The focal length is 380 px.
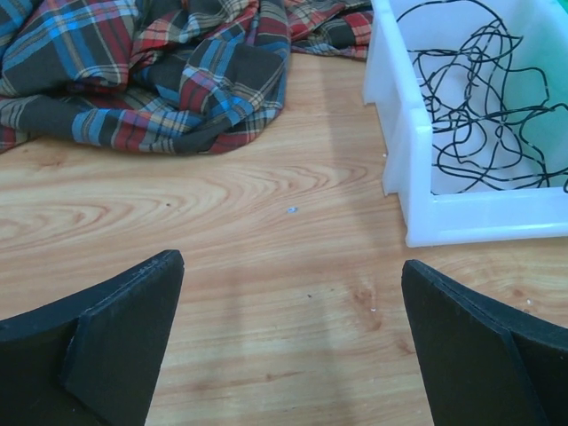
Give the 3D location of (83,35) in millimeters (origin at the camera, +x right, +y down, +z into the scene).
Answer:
(-150, -133, 290)

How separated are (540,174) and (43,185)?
0.355 metres

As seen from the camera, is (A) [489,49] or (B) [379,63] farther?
(A) [489,49]

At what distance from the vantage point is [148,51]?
12.38 inches

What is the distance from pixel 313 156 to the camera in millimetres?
287

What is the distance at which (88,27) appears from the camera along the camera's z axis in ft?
0.962

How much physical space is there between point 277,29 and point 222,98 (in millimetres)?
88

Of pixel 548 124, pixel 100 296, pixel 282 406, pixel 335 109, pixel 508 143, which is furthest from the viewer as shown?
pixel 335 109

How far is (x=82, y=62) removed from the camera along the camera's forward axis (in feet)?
0.921

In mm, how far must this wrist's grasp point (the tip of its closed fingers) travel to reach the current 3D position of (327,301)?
87

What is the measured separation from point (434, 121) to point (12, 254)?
30.8 centimetres

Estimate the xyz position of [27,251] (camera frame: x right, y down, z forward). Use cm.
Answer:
(-16.9, 2.6, 25.5)

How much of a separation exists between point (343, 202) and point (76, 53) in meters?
0.223

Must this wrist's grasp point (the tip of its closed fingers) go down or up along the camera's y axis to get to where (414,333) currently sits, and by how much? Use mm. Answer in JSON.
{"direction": "down", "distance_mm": 22}

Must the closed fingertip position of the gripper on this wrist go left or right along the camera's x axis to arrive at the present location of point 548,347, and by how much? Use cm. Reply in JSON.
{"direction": "right", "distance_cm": 4.3}

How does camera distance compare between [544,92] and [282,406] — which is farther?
[544,92]

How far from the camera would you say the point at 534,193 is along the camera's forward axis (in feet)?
0.675

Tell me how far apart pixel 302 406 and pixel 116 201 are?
0.184 m

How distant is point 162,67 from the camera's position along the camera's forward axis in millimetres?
313

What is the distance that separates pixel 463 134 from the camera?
0.281 meters

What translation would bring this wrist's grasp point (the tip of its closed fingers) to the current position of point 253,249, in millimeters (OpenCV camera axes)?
(-23, 4, 99)

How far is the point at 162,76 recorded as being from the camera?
307 millimetres

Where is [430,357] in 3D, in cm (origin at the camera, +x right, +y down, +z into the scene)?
(4.5, 4.4, 11.6)

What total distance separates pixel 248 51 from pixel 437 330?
278 mm

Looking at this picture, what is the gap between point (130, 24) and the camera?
30.1 centimetres

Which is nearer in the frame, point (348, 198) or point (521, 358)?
point (521, 358)

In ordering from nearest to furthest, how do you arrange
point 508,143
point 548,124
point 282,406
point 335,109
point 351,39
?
point 282,406 < point 548,124 < point 508,143 < point 335,109 < point 351,39
